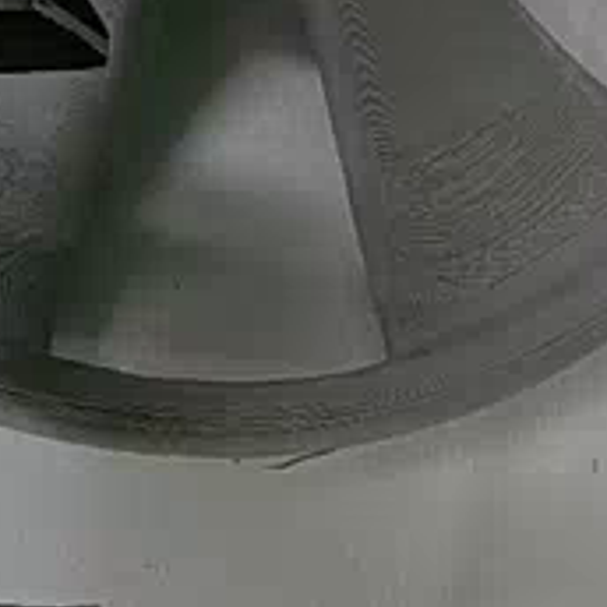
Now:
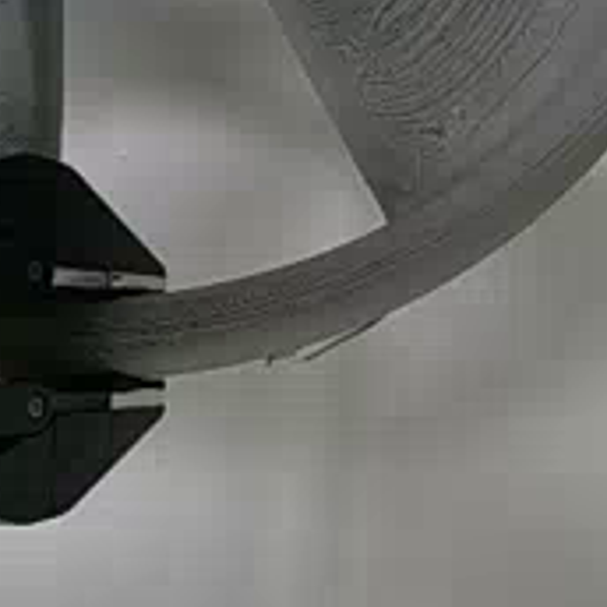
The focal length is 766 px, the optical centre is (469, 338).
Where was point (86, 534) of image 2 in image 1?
out of view
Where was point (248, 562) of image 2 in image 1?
out of view
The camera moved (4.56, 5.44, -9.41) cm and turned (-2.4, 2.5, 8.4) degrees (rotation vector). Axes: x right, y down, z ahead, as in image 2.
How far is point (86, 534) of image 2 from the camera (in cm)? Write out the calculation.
In image 1: out of view, so can't triangulate
Estimated depth ≈ 27.3 cm
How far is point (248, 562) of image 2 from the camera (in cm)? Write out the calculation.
In image 1: out of view, so can't triangulate
Estimated depth ≈ 28.5 cm
